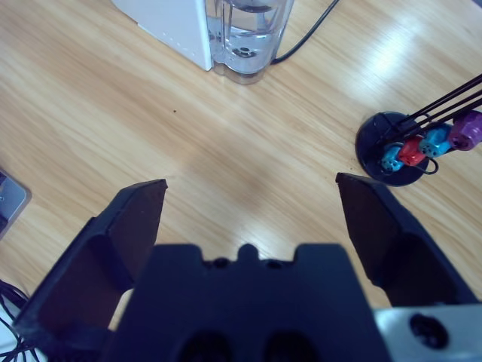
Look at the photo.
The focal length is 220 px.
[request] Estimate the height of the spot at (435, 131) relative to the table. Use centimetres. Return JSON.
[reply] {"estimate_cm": 10.1}
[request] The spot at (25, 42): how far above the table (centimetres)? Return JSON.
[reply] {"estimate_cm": 0.0}
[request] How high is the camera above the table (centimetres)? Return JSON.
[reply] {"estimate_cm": 30.2}
